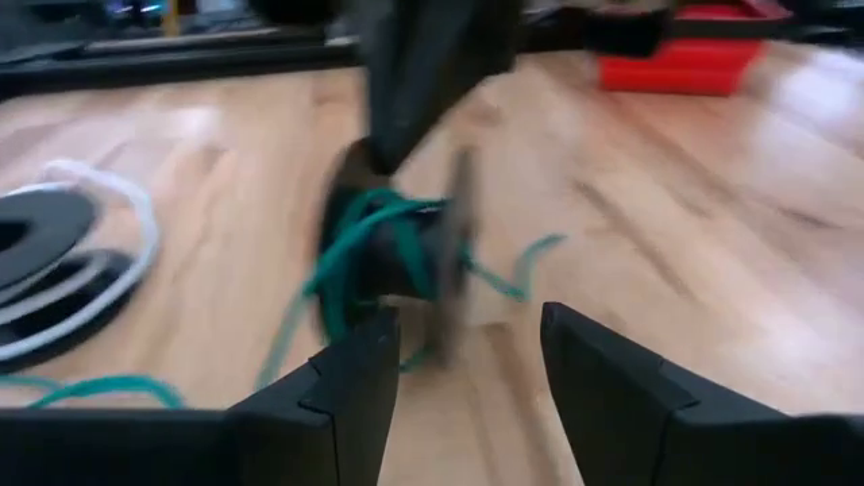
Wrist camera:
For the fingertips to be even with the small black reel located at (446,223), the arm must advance 0.028 m.
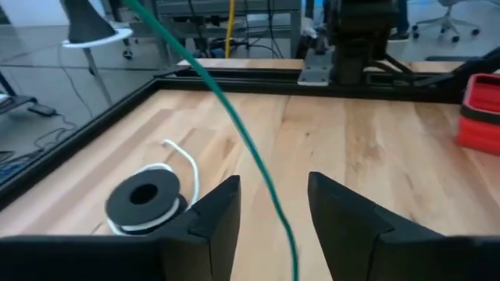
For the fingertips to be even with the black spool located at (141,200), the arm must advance 0.109 m.
